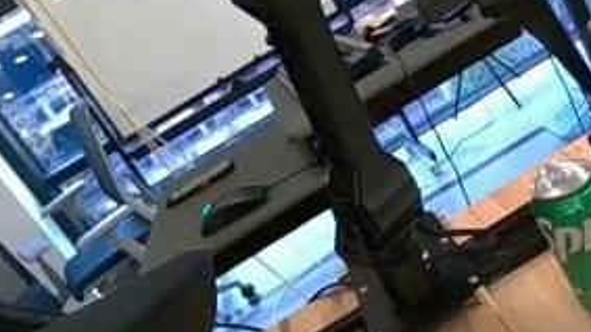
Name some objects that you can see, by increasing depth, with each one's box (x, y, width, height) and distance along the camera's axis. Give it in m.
- black computer mouse: [200, 186, 67, 50]; 1.083 m
- office chair: [42, 100, 219, 205]; 2.811 m

